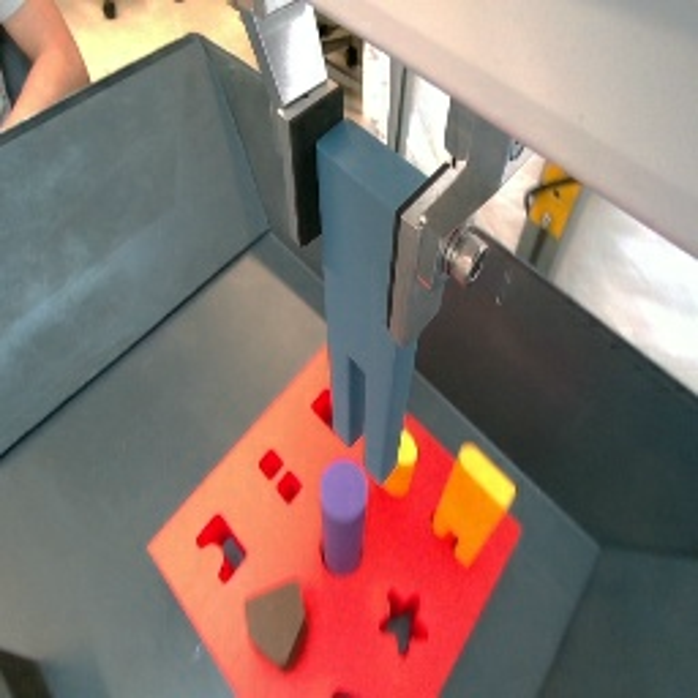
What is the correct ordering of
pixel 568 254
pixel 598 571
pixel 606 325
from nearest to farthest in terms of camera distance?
pixel 606 325 < pixel 598 571 < pixel 568 254

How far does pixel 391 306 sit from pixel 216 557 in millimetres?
285

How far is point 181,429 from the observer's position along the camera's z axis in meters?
0.465

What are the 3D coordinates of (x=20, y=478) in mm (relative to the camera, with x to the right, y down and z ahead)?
(-334, 101, 438)

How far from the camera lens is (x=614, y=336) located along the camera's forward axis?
34.5 cm

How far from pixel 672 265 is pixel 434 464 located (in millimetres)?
256

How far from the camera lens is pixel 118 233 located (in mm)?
504

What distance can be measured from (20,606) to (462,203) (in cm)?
47.0

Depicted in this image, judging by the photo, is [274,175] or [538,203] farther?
[274,175]

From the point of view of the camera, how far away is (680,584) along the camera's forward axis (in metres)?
0.344

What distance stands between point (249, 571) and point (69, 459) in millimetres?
239

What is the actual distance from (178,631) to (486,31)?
0.418 metres

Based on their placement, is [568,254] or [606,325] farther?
[568,254]

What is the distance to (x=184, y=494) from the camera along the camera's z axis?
0.432 meters

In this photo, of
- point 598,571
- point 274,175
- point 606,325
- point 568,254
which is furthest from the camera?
point 274,175

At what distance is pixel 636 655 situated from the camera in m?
0.329

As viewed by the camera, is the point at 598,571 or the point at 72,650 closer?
the point at 72,650

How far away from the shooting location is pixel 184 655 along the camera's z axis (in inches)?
14.47

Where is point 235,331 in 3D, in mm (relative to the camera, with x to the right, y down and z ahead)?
(-130, -16, 525)

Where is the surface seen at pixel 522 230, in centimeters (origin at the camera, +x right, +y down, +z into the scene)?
(20.0, -9.8, 46.9)

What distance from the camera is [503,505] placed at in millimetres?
276

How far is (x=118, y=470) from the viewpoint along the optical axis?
443 mm

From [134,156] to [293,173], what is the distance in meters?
0.461
